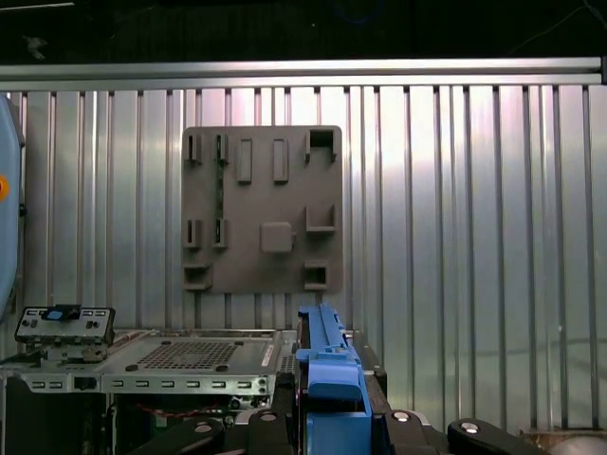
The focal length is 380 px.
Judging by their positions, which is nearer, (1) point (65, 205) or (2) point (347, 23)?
(1) point (65, 205)

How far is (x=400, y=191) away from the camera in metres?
0.494

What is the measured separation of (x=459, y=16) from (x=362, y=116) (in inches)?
43.92

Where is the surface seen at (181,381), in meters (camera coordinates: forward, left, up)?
(0.317, 0.104, -0.127)

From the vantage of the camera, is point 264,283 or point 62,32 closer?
point 264,283

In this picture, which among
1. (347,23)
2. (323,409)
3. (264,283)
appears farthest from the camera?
(347,23)

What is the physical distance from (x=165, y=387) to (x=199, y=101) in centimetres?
35.5

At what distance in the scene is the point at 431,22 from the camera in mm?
1302

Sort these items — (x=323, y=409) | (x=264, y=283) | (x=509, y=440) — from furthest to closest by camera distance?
(x=264, y=283)
(x=323, y=409)
(x=509, y=440)

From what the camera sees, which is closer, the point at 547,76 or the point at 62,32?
the point at 547,76

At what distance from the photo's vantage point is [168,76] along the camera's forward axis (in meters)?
0.499

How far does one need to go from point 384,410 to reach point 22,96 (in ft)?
1.986

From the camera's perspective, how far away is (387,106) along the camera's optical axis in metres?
0.496

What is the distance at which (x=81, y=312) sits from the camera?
36.5cm

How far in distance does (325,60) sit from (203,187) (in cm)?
23.3

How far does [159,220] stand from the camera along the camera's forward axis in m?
0.493

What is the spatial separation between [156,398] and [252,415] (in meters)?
0.266

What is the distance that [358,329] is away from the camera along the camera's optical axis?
48.9 centimetres

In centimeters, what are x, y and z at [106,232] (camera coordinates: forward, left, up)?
(49.3, 26.1, -0.1)

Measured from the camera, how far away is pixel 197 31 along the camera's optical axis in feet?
4.235

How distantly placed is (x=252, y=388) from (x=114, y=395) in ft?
0.633

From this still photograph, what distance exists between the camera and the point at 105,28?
1298 millimetres

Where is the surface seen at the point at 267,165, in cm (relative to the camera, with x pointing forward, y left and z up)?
(48.4, 4.6, 8.6)
